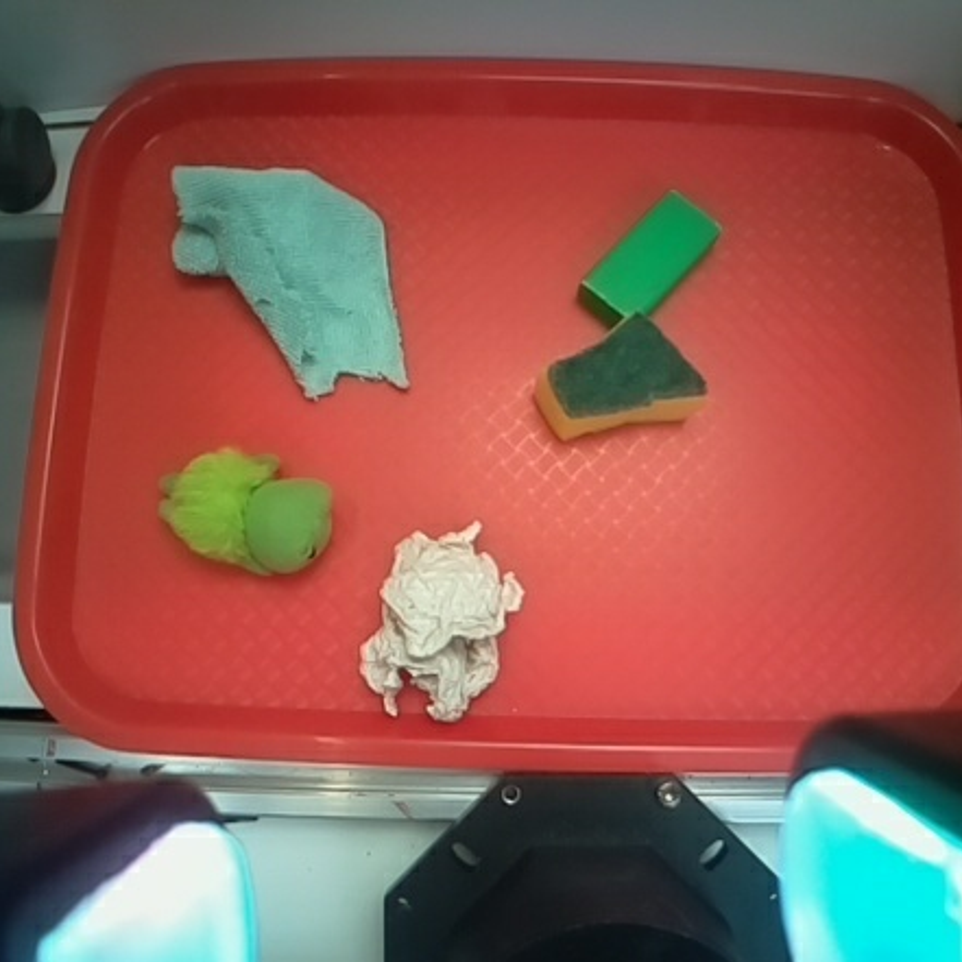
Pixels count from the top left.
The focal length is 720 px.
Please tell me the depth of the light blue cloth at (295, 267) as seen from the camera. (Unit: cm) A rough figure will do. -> Depth: 29 centimetres.
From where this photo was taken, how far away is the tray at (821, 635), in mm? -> The depth is 280 millimetres.
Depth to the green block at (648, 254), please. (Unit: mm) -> The depth is 286 millimetres.
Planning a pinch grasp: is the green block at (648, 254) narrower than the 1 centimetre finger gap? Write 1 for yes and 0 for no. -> 0
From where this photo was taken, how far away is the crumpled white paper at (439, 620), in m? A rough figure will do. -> I'd estimate 0.25 metres.
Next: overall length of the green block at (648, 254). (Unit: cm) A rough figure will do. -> It measures roughly 6 centimetres.
